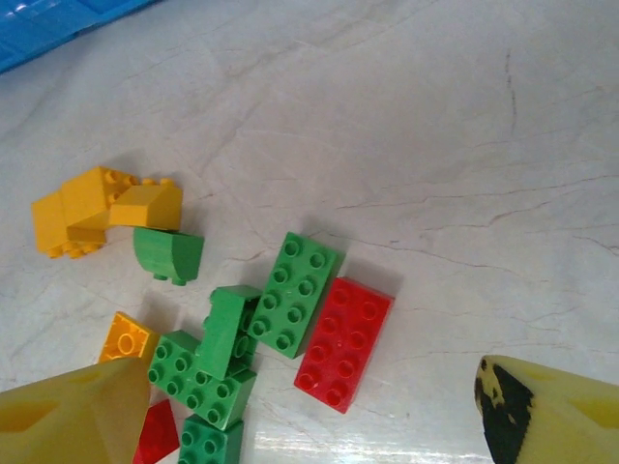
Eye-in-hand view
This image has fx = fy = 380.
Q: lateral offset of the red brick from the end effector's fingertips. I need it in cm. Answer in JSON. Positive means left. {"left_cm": -1.9}
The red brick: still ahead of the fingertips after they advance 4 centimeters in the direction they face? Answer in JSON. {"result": true}
